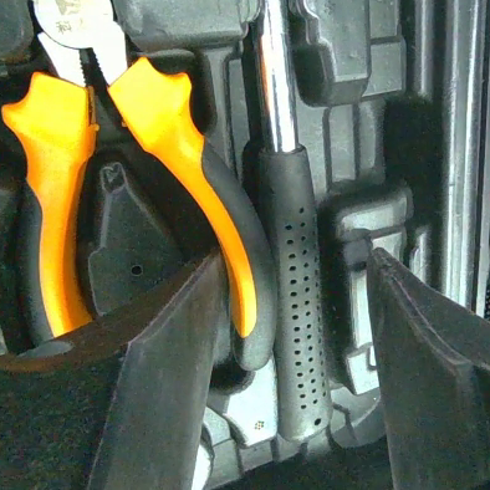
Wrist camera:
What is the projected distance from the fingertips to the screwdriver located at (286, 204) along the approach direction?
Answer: Close to 6 mm.
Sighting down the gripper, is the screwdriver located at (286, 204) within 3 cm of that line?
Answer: Yes.
